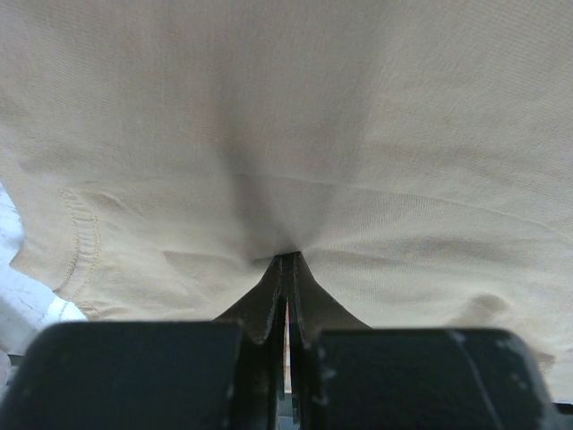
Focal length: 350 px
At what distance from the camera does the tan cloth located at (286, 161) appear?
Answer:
11.1 cm
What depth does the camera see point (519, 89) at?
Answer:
8.7 cm
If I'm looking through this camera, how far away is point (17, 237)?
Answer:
15.2 cm
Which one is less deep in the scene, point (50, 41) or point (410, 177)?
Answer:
point (50, 41)
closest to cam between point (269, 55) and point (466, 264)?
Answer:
point (269, 55)
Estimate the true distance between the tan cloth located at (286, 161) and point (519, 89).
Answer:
6.5 cm
